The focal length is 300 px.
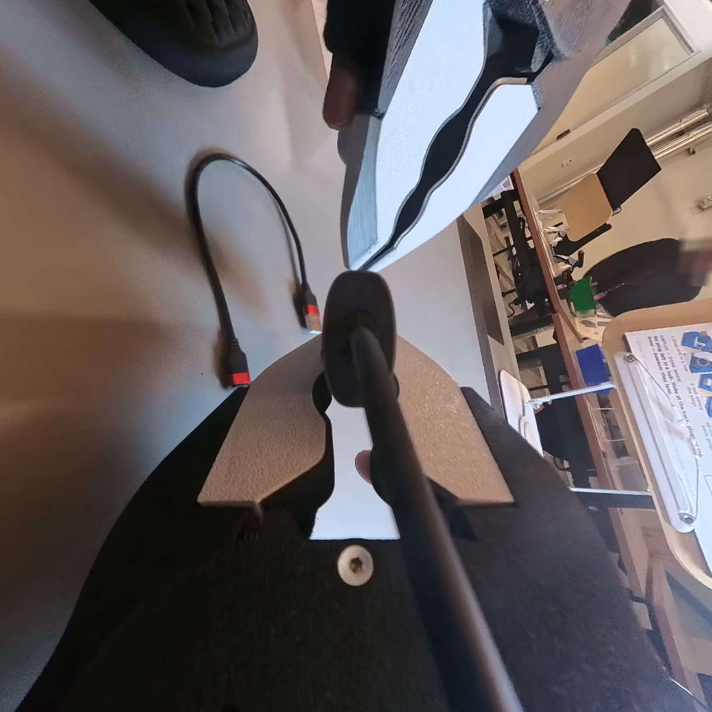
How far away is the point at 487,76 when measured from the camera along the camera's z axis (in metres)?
0.106

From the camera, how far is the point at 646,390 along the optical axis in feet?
1.241

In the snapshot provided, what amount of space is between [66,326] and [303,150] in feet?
0.745

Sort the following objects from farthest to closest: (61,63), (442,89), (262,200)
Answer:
1. (262,200)
2. (61,63)
3. (442,89)

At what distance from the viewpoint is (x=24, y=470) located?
0.320 feet

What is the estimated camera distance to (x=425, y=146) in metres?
0.106

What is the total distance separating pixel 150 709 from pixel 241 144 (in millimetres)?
259

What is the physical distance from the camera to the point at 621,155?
156.5 cm

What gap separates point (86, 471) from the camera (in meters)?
0.108

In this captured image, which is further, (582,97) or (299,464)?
(582,97)

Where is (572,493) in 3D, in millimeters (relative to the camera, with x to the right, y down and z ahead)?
(46, 30, 64)

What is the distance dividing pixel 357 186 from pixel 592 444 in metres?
1.632

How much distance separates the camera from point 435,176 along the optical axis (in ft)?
0.385

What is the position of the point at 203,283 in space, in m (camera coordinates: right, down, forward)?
(-0.081, -0.039, 0.159)

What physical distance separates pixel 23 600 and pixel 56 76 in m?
0.206

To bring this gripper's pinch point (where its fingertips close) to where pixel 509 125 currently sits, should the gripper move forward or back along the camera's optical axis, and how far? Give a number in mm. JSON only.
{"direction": "back", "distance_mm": 29}

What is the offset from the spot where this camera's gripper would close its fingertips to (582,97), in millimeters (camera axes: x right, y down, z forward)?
(3126, -3564, 3987)

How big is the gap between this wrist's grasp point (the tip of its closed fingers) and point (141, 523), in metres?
0.104

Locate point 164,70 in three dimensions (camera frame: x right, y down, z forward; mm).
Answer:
(-112, -168, 175)

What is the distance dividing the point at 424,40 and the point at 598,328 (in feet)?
7.514

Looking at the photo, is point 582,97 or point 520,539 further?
point 582,97

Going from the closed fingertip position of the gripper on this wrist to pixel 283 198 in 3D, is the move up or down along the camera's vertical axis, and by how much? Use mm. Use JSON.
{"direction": "up", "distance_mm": 108}

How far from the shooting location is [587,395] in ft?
4.827

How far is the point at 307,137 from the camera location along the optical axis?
26.5cm

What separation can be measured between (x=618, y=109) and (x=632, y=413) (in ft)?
17.705

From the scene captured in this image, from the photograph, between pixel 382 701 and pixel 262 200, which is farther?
pixel 262 200

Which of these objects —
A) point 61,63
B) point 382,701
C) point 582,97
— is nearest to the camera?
point 382,701
